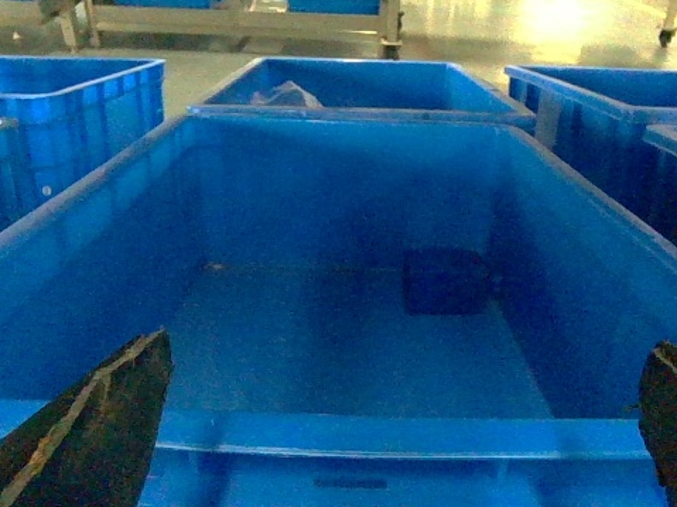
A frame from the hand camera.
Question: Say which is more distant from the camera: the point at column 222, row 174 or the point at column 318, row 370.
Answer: The point at column 222, row 174

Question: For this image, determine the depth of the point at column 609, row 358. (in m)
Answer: 0.312 metres

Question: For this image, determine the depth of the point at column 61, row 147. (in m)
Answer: 0.649 metres

